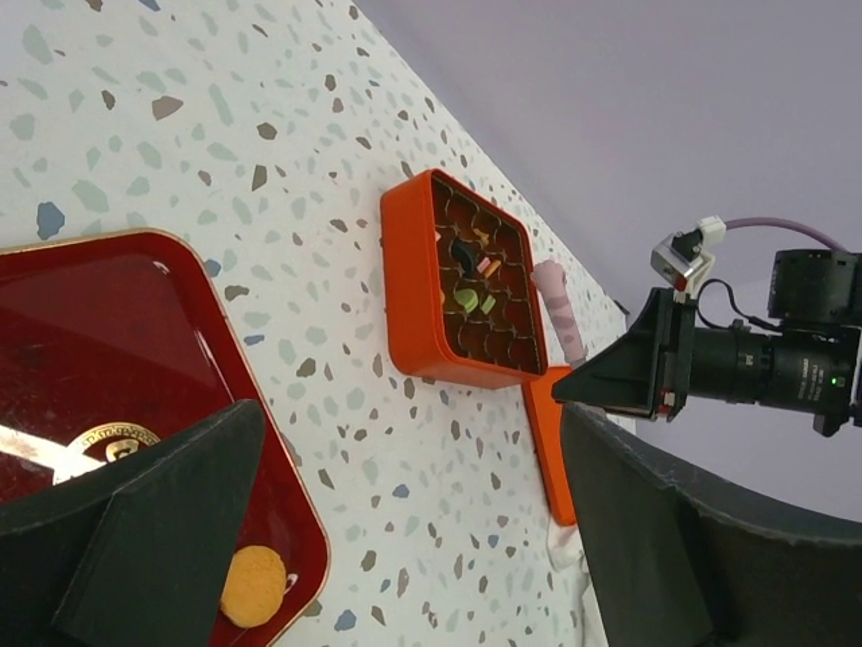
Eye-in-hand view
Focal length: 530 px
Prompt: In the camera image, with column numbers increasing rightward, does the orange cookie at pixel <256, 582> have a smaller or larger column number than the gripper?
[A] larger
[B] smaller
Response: [B]

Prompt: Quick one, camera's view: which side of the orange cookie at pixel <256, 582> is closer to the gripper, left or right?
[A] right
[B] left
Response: [A]

